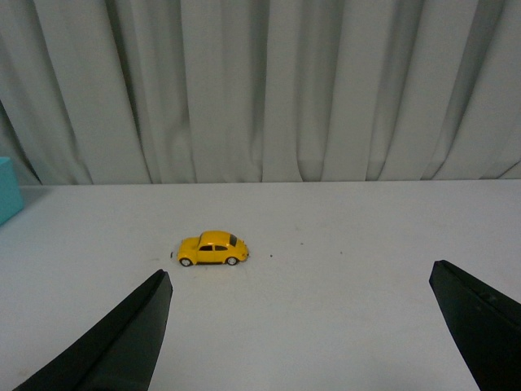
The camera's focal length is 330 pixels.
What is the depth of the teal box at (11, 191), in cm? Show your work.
Actual size ≈ 10.4 cm
Edge pixels: (11, 162), (11, 216)
Size in pixels = 216 - 162 = 54 px
Distance from the camera = focal length · actual size / size in pixels = 330 · 10.4 / 54 = 63.6 cm
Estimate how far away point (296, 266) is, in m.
0.491
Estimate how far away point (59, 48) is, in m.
0.520
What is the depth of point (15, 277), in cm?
48.1
